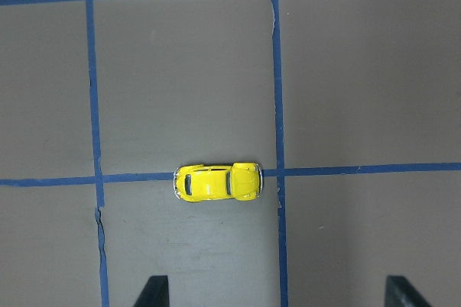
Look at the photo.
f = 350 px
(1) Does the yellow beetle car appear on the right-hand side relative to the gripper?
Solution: No
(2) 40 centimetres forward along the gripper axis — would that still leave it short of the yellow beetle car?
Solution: No
